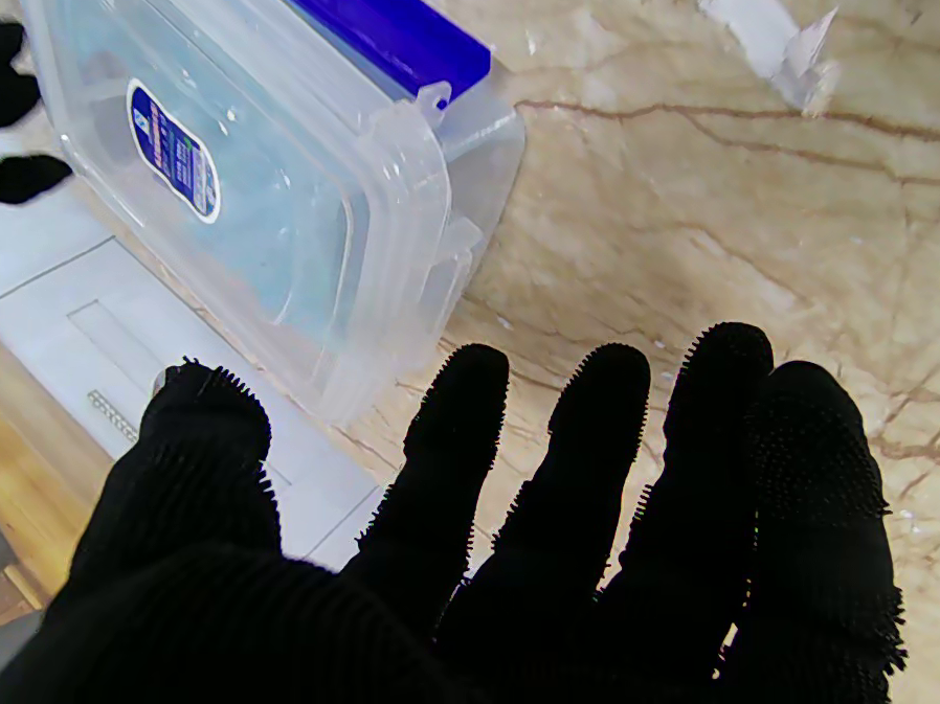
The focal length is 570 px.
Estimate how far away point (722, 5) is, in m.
0.150
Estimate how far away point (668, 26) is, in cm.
16.1
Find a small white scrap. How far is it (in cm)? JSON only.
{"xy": [781, 48], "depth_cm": 14.7}
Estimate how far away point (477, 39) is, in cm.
19.9
